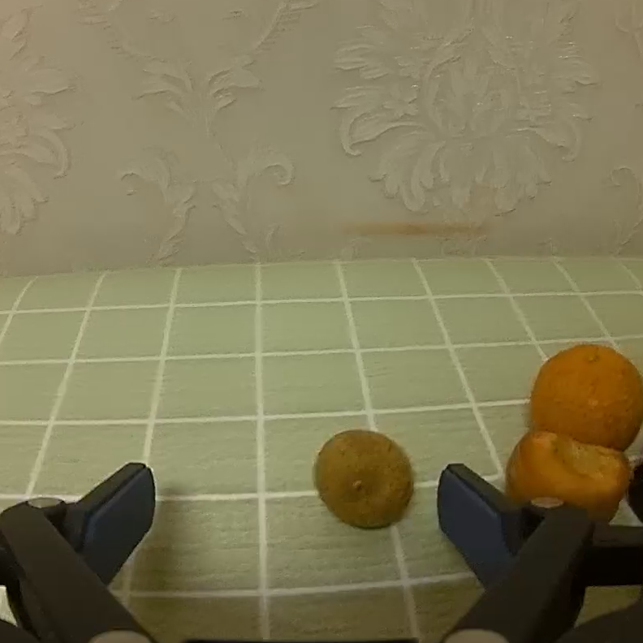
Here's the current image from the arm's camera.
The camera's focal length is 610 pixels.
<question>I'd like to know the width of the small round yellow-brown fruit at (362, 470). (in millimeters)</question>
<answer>26 mm</answer>
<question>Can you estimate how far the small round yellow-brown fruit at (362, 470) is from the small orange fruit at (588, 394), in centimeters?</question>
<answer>I get 7.4 cm.</answer>
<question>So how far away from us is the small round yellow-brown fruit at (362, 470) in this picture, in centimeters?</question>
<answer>15.6 cm.</answer>
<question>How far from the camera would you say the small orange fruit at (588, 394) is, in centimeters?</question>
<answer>Close to 16.9 cm.</answer>
